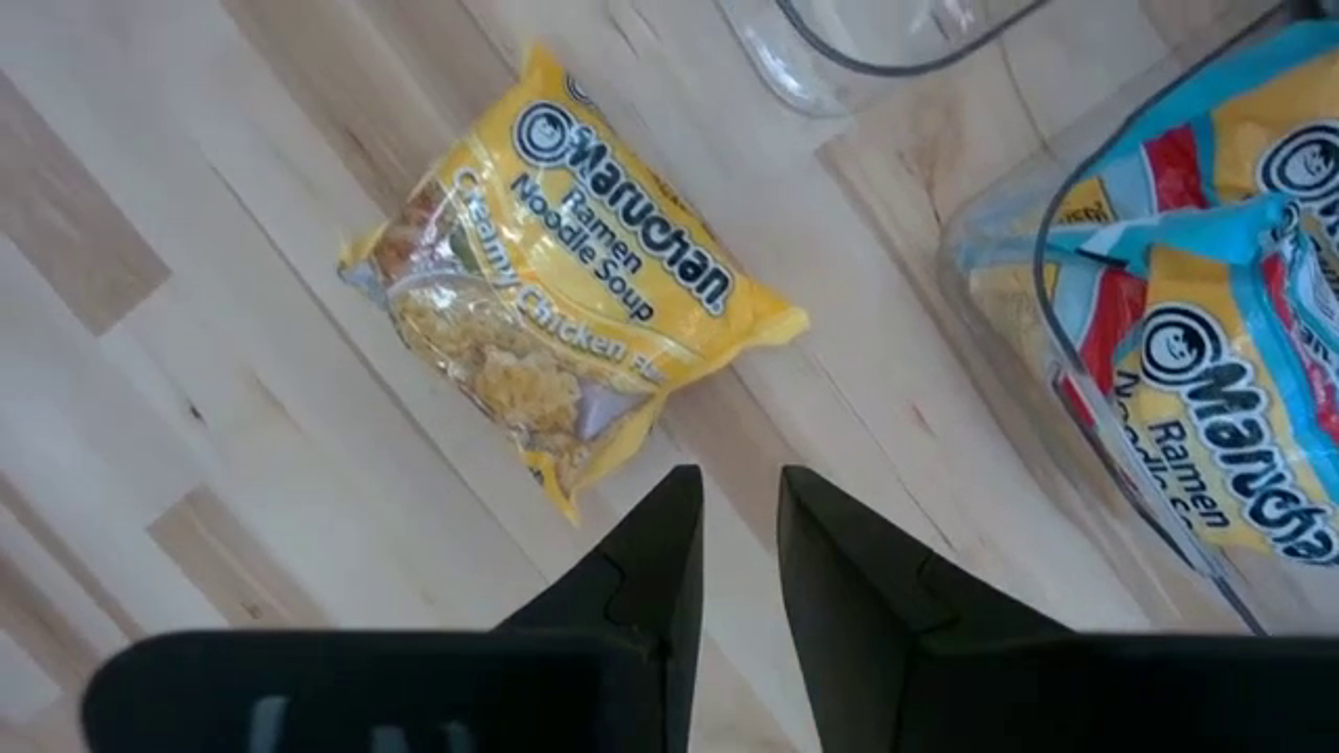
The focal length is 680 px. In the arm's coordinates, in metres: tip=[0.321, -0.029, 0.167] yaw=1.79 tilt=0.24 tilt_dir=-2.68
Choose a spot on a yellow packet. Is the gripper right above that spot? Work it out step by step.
Yellow packet: at (559, 289)
Spot straight below the gripper: (725, 372)
Gap right in the image ≈ -0.062 m
Gap up in the image ≈ 0.034 m
Image right, in the arm's axes = (cos(yaw), sin(yaw)) = (cos(1.79), sin(1.79)) = (-0.217, 0.976)
Image up, in the arm's axes = (-sin(yaw), cos(yaw)) = (-0.976, -0.217)
Move = gap right × image right + gap up × image up = -0.062 × (-0.217, 0.976) + 0.034 × (-0.976, -0.217) = (-0.020, -0.068) m
Target = tip + move = (0.321, -0.029) + (-0.020, -0.068) = (0.301, -0.097) m
Length of the move = √((-0.020)² + (-0.068)²) = 0.071 m
Lined up (within 0.02 m)? 0.071 ≥ 0.02, so no
